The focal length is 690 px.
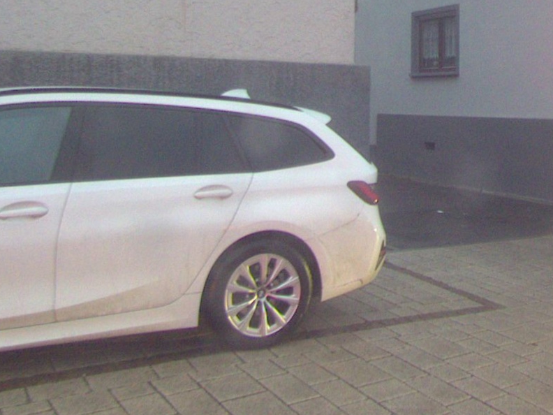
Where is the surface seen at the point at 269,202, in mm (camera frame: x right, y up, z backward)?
(-31, 32, -4119)

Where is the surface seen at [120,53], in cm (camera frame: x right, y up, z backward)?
(-126, 121, -581)

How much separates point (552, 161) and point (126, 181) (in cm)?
964

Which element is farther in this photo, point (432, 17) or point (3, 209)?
point (432, 17)

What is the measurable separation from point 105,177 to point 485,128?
34.7 feet

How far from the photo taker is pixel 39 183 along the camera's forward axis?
3.72 metres

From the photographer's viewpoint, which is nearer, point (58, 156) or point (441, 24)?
point (58, 156)

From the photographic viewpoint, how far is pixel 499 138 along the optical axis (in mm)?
12718

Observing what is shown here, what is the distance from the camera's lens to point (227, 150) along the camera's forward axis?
407 cm

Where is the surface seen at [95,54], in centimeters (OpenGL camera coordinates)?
(-143, 119, -573)

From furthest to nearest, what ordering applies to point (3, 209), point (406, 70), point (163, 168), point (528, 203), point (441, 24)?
point (406, 70) > point (441, 24) > point (528, 203) > point (163, 168) > point (3, 209)

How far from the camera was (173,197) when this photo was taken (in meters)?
3.92

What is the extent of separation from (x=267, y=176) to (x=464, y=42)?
34.7 ft

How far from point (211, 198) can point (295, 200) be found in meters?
0.51

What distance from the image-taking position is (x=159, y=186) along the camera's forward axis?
154 inches

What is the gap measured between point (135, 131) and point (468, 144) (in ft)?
35.1

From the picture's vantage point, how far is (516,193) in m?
12.4

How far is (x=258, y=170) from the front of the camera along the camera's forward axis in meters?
4.17

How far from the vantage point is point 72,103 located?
391cm

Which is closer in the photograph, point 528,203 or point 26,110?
point 26,110

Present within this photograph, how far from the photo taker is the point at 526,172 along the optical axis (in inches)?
481

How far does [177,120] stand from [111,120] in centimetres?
35

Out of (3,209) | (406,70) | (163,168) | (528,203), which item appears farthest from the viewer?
(406,70)
